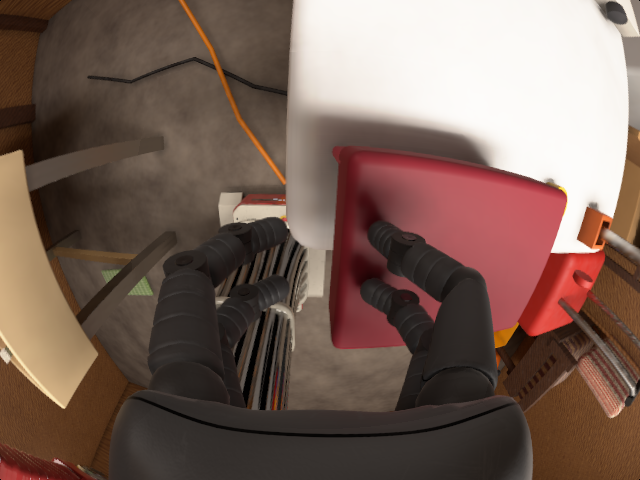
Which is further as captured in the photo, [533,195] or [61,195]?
[61,195]

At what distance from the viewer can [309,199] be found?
250 mm

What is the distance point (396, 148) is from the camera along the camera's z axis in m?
0.23

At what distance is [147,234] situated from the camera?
1168 mm

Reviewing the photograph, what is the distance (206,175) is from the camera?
1047 millimetres

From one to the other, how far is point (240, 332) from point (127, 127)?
1.43 meters

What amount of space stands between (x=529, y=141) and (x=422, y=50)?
18.6 centimetres

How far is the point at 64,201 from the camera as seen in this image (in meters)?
1.03

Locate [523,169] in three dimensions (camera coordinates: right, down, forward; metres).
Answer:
(0.270, -0.094, 0.229)

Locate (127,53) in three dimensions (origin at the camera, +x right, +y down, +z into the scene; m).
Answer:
(-1.036, -1.003, 0.709)

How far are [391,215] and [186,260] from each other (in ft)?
0.34

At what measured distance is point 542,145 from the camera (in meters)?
0.21

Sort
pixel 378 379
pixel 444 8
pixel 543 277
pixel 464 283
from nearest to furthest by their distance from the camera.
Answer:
pixel 464 283 < pixel 444 8 < pixel 543 277 < pixel 378 379

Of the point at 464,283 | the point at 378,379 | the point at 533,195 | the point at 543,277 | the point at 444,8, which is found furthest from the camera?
the point at 378,379

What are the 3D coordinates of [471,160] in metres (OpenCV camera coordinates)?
(0.174, -0.091, 0.228)

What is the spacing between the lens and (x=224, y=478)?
0.69 inches

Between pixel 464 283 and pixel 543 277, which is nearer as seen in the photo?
pixel 464 283

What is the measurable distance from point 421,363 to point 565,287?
1.16 metres

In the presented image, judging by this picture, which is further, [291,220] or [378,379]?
[378,379]

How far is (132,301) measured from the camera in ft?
4.58

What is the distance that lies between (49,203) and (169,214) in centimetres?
136.2

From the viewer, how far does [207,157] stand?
101.0 centimetres

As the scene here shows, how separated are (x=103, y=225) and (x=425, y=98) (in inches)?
70.57
